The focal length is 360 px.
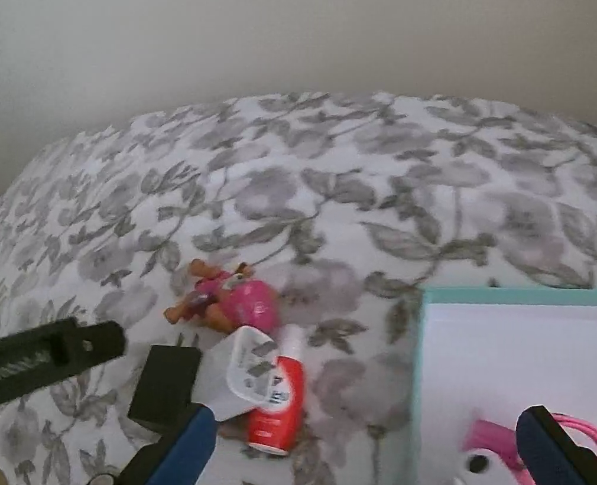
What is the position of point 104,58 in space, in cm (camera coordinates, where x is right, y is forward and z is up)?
(-35.1, 51.8, 33.3)

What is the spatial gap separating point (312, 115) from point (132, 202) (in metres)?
0.217

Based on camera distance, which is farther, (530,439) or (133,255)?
(133,255)

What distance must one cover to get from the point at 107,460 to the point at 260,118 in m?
0.374

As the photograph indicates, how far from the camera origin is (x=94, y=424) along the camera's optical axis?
209 mm

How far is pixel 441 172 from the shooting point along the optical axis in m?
0.282

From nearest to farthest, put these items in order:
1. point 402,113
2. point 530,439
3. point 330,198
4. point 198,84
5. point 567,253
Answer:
point 530,439
point 567,253
point 330,198
point 402,113
point 198,84

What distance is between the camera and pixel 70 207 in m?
0.424

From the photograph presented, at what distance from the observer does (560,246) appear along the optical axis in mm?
210

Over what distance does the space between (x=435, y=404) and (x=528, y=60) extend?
394 millimetres

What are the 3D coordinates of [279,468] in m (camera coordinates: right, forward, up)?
(-0.014, 0.167, -0.118)

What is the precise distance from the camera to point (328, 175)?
0.947 feet

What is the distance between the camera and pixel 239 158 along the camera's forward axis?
14.41 inches

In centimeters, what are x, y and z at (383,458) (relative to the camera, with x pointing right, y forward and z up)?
(4.0, 15.7, -10.9)

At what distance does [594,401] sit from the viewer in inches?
5.35

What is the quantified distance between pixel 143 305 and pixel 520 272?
276mm

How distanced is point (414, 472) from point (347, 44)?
0.442m

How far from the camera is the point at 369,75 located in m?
0.419

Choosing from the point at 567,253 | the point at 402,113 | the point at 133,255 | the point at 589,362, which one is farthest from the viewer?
the point at 402,113

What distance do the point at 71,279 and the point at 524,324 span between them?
0.385m

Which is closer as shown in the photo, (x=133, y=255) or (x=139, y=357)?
(x=139, y=357)

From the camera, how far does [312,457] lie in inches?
6.57

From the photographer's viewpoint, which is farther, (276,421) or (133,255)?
(133,255)
